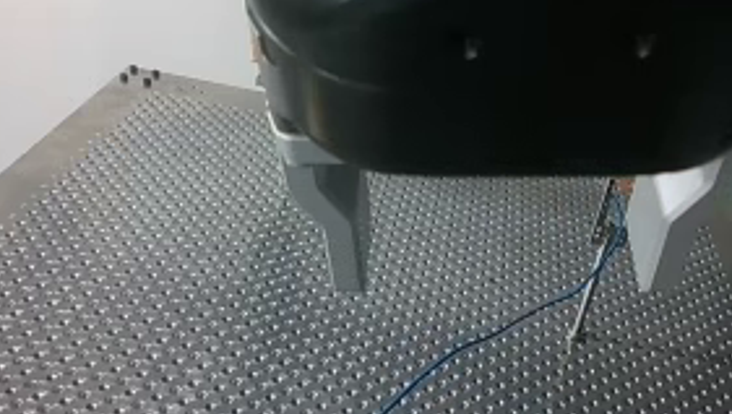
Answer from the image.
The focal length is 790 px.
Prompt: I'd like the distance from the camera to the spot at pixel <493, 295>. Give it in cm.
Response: roughly 75.9 cm

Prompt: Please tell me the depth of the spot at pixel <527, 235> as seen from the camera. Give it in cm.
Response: roughly 85.9 cm

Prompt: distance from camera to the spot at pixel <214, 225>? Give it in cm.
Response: roughly 81.0 cm

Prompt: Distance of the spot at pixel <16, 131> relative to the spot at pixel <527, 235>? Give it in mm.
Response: roughly 1295 mm

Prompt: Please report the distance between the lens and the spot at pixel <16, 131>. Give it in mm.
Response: roughly 1763 mm

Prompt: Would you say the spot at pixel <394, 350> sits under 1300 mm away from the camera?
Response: yep

